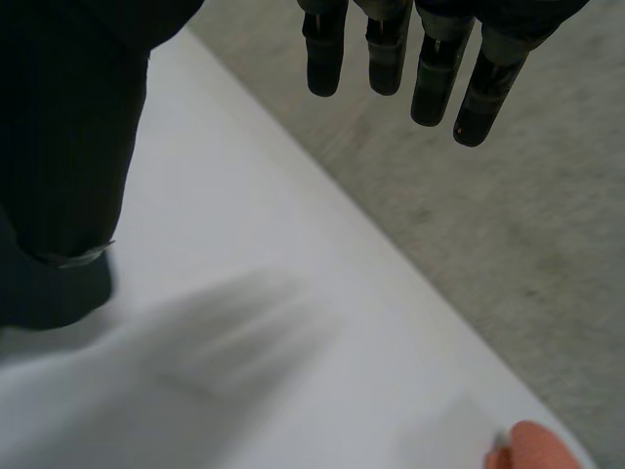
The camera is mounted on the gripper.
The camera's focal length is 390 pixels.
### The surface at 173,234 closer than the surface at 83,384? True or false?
False

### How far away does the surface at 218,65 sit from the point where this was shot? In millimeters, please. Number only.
765

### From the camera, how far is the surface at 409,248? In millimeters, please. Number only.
666

